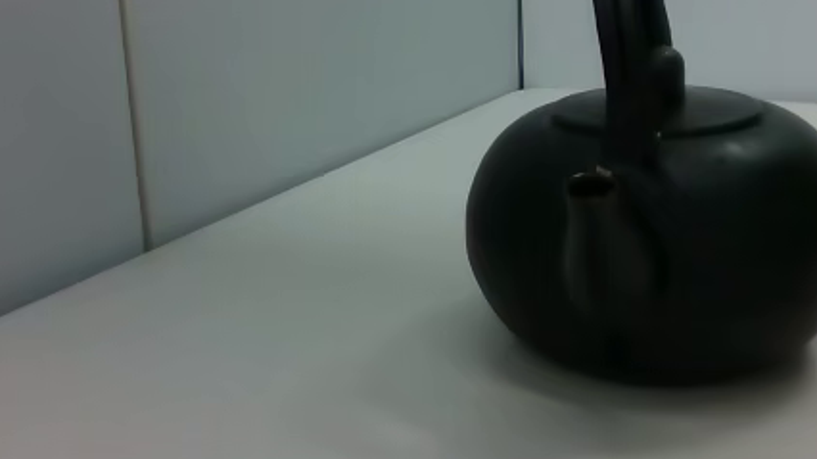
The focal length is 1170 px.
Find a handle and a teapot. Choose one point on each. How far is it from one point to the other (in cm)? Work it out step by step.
Handle: pixel (630, 22), depth ≈ 37.1 cm
Teapot: pixel (664, 246), depth ≈ 36.3 cm
Difference in the image plane ≈ 7.1 cm
Depth difference = 37.1 − 36.3 = 0.8 cm
Distance = √(difference in the image plane² + depth difference²) = √(7.1² + 0.8²) = 7.1 cm
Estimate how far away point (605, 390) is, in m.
0.400
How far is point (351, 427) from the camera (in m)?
0.389
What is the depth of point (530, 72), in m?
0.887
